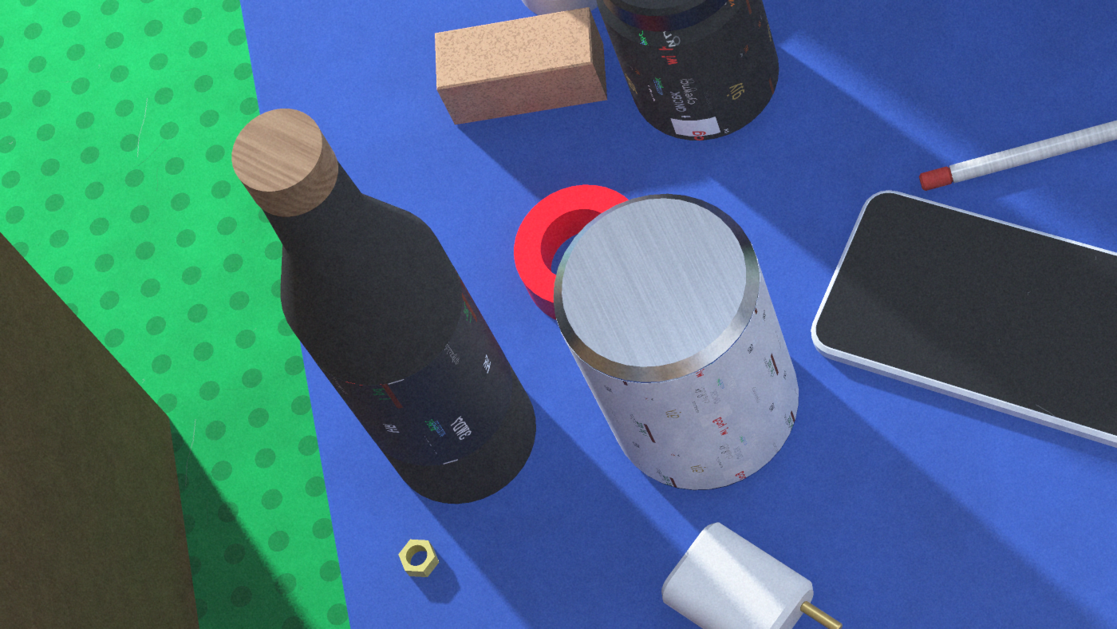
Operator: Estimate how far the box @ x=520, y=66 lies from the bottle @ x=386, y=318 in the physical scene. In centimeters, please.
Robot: Around 20.9 centimetres.
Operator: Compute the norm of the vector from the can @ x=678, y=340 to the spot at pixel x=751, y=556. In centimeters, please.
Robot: Around 10.5 centimetres.
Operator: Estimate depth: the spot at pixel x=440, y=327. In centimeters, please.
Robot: Around 85.9 centimetres.
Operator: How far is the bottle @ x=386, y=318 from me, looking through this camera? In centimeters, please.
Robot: Around 83.8 centimetres.
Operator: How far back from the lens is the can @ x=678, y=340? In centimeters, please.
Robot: Around 85.5 centimetres.
